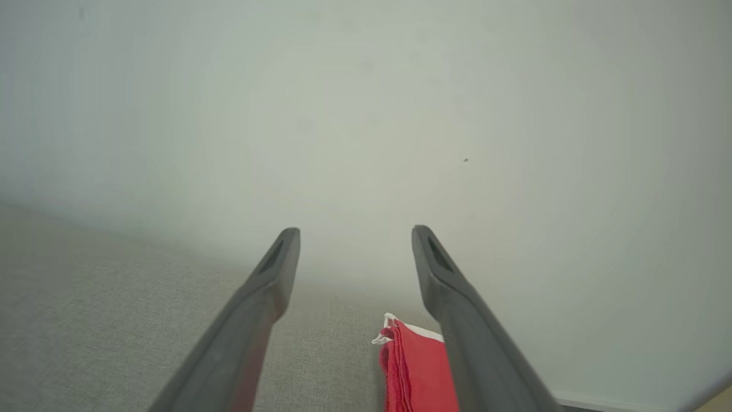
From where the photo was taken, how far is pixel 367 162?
41.6 centimetres

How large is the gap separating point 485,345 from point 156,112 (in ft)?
1.656

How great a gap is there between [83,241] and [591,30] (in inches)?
27.05

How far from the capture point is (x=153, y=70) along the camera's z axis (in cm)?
37.2

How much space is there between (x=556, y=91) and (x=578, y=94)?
0.031 m

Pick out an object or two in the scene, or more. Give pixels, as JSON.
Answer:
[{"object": "garment", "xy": [414, 365]}]

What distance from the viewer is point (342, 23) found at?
34.7cm

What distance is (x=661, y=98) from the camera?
0.367 meters

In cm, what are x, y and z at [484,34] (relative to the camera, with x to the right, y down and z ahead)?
(14.8, -24.3, 34.7)

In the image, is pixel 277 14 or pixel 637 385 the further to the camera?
pixel 637 385

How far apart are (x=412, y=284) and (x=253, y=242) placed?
289 mm

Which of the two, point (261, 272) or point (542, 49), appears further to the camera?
point (542, 49)

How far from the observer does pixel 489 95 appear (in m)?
0.375

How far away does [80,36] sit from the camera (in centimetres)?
35.4

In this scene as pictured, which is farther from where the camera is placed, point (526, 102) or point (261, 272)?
point (526, 102)

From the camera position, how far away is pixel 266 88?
0.379m

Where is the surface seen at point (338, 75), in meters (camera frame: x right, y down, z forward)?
(-0.039, -0.202, 0.370)

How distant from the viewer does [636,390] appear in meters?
0.600
